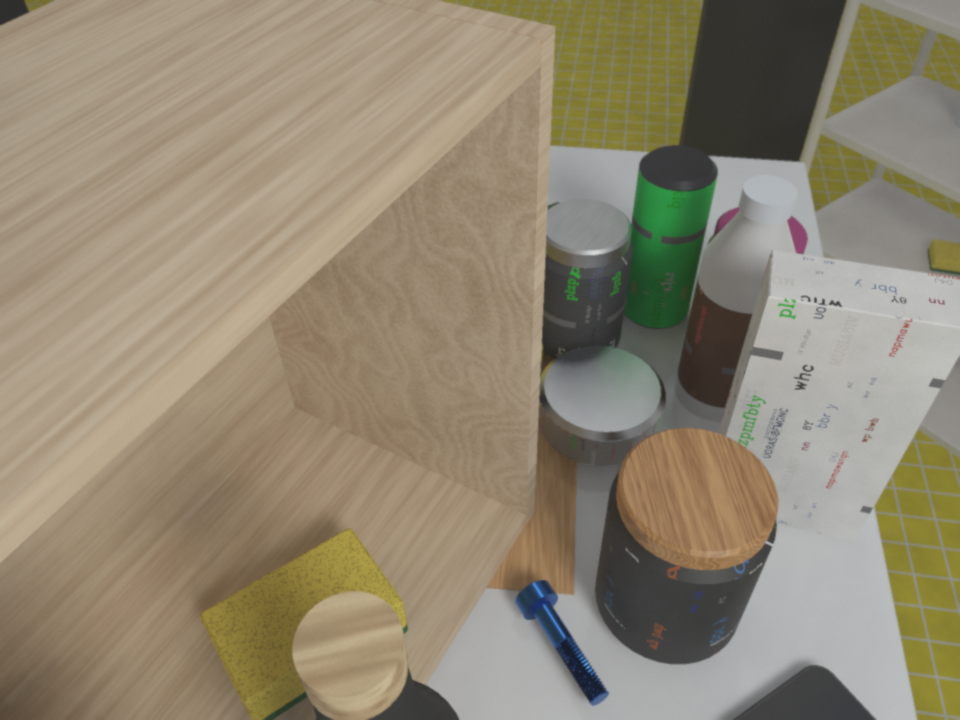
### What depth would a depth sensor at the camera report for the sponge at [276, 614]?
431 millimeters.

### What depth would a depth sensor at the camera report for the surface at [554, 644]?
449 millimeters.

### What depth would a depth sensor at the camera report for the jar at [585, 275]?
546 millimeters.

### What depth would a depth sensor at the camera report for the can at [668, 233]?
568 millimeters.

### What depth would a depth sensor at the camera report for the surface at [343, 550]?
457 millimeters.

